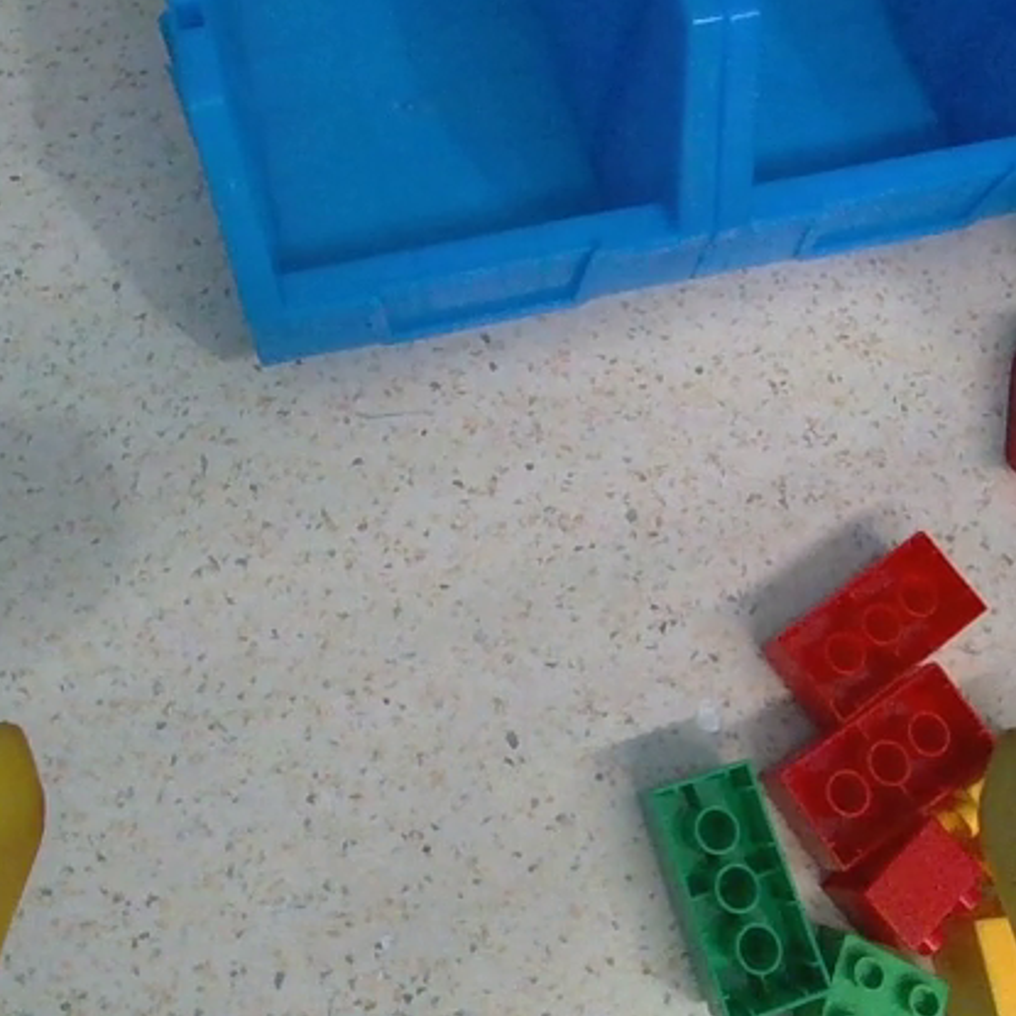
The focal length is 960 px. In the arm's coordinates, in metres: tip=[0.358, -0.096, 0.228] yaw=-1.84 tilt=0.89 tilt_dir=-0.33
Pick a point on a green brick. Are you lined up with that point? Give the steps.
Green brick: at (728, 877)
Where the gripper would land if lowered vertically: (450, 824)
Gap right in the picture ≈ 0.082 m
Gap up in the picture ≈ -0.014 m
Picture right, in the arm's axes = (cos(yaw), sin(yaw)) = (cos(-1.84), sin(-1.84)) = (-0.266, -0.964)
Picture up, in the arm's axes = (-sin(yaw), cos(yaw)) = (0.964, -0.266)
Move = gap right × picture right + gap up × picture up = 0.082 × (-0.266, -0.964) + (-0.014) × (0.964, -0.266) = (-0.035, -0.075) m
Goal = tip + move = (0.358, -0.096) + (-0.035, -0.075) = (0.323, -0.171) m
Distance to move = √((-0.035)² + (-0.075)²) = 0.083 m
Lined up (within 0.02 m)? 0.083 ≥ 0.02, so no
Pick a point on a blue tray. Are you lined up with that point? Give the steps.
Blue tray: at (495, 82)
Where the gripper would land if lowered vertically: (450, 824)
Gap right in the picture ≈ 0.010 m
Gap up in the picture ≈ 0.284 m
Picture right, in the arm's axes = (cos(yaw), sin(yaw)) = (cos(-1.84), sin(-1.84)) = (-0.266, -0.964)
Picture up, in the arm's axes = (-sin(yaw), cos(yaw)) = (0.964, -0.266)
Move = gap right × picture right + gap up × picture up = 0.010 × (-0.266, -0.964) + 0.284 × (0.964, -0.266) = (0.271, -0.085) m
Goal = tip + move = (0.358, -0.096) + (0.271, -0.085) = (0.629, -0.181) m
Distance to move = √(0.271² + (-0.085)²) = 0.284 m
Lined up (within 0.02 m)? 0.284 ≥ 0.02, so no
